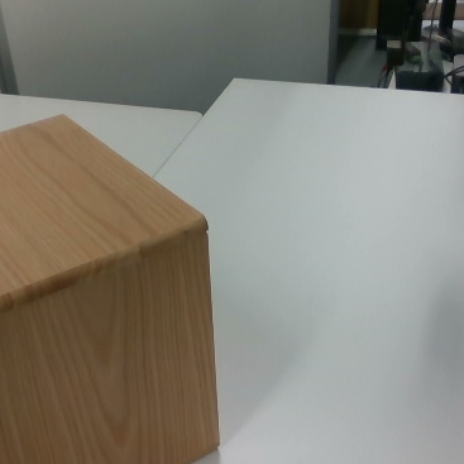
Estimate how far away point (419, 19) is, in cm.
105.4
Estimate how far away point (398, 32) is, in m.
0.96
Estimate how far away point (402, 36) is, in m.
0.98
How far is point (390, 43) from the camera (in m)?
0.99
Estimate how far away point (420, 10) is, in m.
1.04
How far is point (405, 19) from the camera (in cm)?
97.6
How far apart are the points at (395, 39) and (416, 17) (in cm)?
10.4
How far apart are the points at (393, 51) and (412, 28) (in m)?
0.10
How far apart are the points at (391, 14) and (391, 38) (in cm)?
3.0
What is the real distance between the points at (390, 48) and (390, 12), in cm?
5.3
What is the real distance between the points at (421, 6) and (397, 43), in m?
0.09
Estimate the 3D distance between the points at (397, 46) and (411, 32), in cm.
10.2
